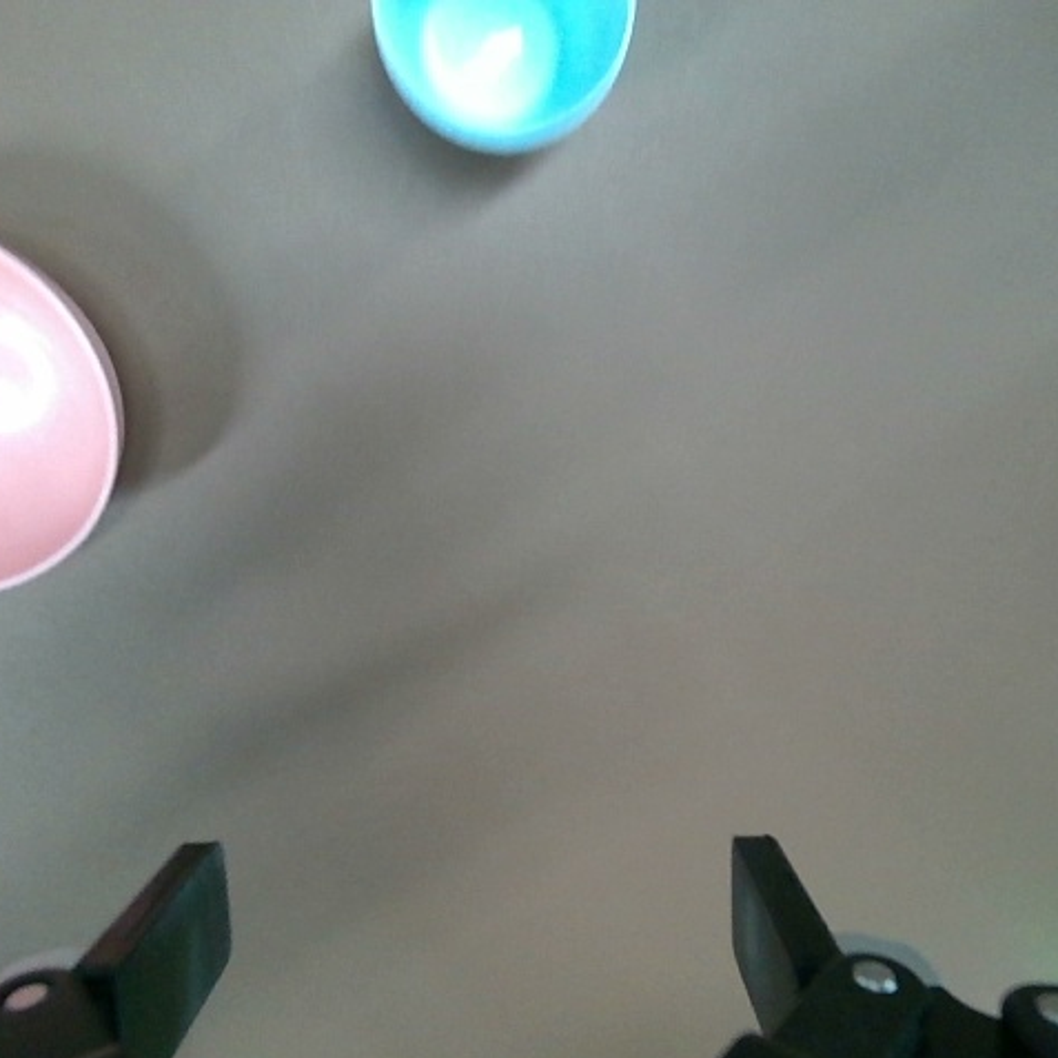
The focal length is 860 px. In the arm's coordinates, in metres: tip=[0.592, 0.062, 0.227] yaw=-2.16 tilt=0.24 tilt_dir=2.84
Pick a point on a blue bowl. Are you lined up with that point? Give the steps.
Blue bowl: at (502, 76)
Where the gripper would land: (473, 495)
Error right in the picture ≈ 0.017 m
Error up in the picture ≈ 0.165 m
Picture right, in the arm's axes = (cos(yaw), sin(yaw)) = (cos(-2.16), sin(-2.16)) = (-0.556, -0.831)
Picture up, in the arm's axes = (-sin(yaw), cos(yaw)) = (0.831, -0.556)
Move = error right × picture right + error up × picture up = 0.017 × (-0.556, -0.831) + 0.165 × (0.831, -0.556) = (0.128, -0.106) m
New position = tip + move = (0.592, 0.062) + (0.128, -0.106) = (0.720, -0.044) m
Length of the move = √(0.128² + (-0.106)²) = 0.166 m
Lined up (within 0.02 m)? 0.166 ≥ 0.02, so no
